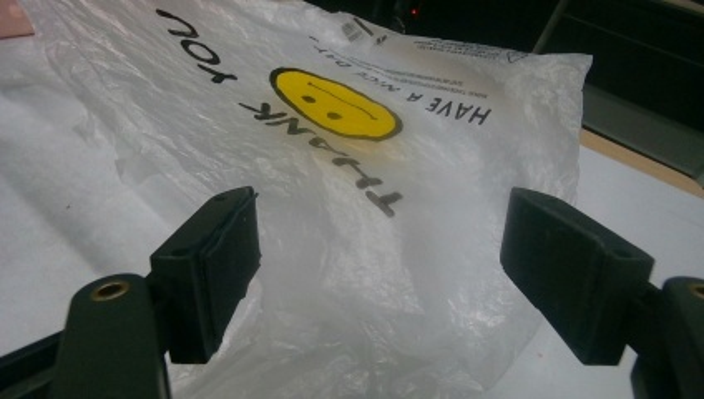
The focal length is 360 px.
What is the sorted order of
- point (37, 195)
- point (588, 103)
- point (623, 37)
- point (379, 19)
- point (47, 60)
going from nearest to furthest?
point (37, 195) → point (47, 60) → point (623, 37) → point (588, 103) → point (379, 19)

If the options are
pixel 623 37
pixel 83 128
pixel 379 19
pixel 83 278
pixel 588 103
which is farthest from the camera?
pixel 379 19

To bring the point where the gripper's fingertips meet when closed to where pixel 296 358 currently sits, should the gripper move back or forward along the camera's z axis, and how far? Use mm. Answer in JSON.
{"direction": "forward", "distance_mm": 51}

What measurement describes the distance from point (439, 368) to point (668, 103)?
164.9 cm

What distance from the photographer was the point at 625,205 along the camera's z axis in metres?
0.307

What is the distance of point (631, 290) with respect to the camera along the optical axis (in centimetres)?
6.7

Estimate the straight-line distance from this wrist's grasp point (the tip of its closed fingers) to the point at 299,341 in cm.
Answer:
8.8

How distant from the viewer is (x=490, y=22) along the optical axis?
159.9cm

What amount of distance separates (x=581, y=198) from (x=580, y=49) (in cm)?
138.6

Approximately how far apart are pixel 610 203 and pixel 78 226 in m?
0.383

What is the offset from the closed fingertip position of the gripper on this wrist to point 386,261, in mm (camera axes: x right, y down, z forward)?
(10, 28, 89)

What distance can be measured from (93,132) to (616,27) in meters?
1.626

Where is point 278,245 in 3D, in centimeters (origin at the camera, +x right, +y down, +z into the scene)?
(-4.0, 2.5, 19.9)

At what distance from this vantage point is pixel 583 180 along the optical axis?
0.322 metres

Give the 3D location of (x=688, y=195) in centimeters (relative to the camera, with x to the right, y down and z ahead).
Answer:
(31.9, -0.4, 33.9)

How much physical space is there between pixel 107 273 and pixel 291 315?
0.093 metres

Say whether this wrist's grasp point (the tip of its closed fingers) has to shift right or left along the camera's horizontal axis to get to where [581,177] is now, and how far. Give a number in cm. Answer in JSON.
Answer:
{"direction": "right", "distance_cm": 20.0}

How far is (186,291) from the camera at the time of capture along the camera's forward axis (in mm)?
66

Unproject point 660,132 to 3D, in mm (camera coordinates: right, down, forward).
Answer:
(1164, -252, 1351)

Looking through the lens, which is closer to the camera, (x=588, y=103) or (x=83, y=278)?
(x=83, y=278)

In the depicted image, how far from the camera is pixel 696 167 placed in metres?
1.329

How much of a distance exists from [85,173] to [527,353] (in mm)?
275

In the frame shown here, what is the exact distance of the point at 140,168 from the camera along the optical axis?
229 mm

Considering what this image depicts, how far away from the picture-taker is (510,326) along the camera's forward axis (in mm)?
197

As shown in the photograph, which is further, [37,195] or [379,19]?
[379,19]

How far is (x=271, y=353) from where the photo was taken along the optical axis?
0.535 feet
